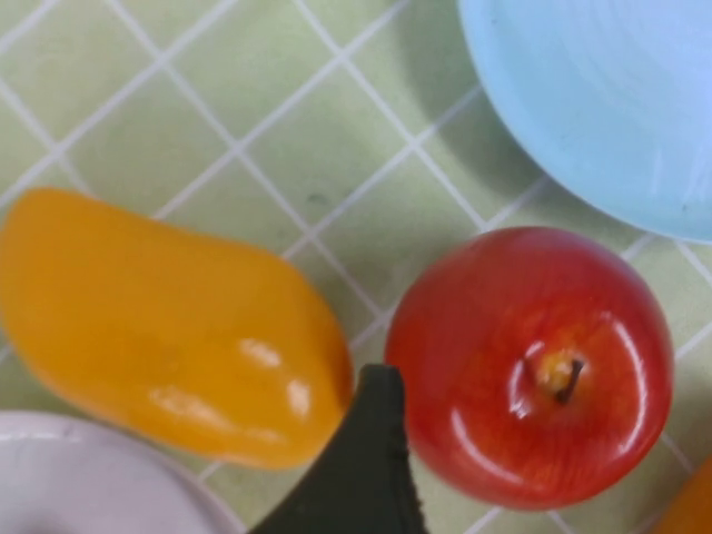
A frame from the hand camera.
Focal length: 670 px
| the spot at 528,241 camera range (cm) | 17 |
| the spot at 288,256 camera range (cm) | 24 |
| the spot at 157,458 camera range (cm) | 24 |
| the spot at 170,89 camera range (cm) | 23 |
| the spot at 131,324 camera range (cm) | 19 |
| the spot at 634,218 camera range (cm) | 22 |
